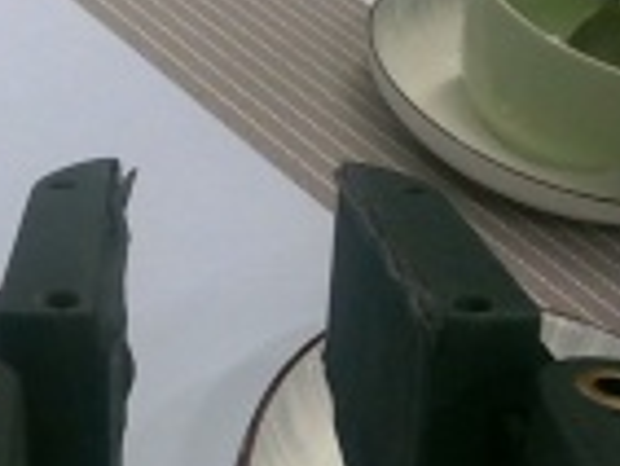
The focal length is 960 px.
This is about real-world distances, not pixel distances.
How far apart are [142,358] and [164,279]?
3.9 cm

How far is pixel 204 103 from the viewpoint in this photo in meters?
0.417

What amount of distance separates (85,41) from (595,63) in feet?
0.703

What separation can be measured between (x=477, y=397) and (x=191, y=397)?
0.222 m

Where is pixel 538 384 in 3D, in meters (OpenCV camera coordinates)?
(0.018, 0.012, 0.081)

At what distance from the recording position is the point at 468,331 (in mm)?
82

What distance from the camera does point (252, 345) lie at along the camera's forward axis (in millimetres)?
321

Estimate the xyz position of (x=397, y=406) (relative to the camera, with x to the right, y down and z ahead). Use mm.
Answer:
(8, 16, 89)

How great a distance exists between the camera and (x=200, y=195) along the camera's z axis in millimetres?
371

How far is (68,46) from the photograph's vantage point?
0.420 metres

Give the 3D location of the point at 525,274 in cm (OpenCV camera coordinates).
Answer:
(8.3, 1.7, 39.3)

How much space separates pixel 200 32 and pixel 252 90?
0.048m

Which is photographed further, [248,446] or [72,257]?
[248,446]

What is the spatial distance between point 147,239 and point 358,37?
0.671 feet

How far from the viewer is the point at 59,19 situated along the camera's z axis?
434mm

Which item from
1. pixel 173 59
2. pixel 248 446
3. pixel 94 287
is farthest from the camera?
pixel 173 59

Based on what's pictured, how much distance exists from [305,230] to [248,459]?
0.149 metres

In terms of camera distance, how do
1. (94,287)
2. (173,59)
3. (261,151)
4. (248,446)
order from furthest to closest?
1. (173,59)
2. (261,151)
3. (248,446)
4. (94,287)

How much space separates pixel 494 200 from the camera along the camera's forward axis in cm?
42.5

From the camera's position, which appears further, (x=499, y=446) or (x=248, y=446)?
(x=248, y=446)

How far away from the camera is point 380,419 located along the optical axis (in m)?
0.093

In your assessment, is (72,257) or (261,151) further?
(261,151)

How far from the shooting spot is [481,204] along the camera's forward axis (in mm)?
421
